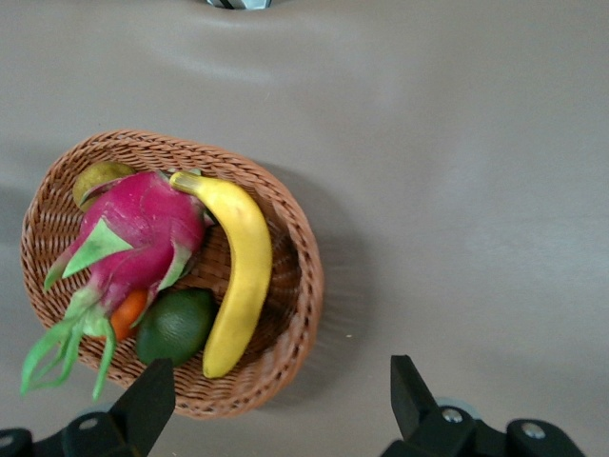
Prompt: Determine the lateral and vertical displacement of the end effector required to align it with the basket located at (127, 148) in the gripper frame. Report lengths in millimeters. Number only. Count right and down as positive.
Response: [-169, -118]

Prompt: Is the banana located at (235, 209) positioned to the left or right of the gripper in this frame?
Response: left

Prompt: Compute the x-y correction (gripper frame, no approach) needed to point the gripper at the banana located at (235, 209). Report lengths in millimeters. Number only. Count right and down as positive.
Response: [-49, -59]

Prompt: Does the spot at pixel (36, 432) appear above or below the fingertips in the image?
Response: below

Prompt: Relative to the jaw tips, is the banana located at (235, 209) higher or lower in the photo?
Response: higher

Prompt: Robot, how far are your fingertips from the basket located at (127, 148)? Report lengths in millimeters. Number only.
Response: 305

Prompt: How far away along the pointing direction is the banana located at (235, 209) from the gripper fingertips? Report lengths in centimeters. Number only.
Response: 16

